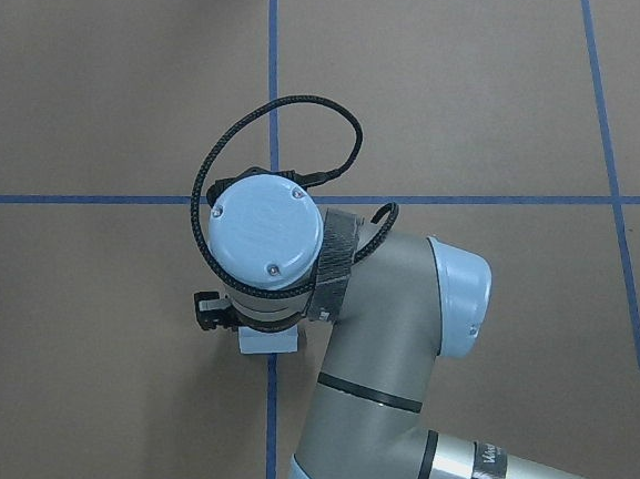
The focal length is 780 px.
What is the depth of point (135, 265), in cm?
86.8
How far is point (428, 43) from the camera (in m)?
0.979
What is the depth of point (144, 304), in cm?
85.3
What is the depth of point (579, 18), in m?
0.992
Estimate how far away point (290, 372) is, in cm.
82.6
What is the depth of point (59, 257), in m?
0.868
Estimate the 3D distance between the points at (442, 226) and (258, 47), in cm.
32.8
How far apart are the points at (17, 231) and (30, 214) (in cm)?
2.4
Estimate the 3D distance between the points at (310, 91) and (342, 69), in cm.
5.5
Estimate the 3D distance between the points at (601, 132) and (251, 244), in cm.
61.3
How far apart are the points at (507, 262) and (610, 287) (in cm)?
11.5
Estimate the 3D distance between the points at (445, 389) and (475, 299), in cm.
32.5
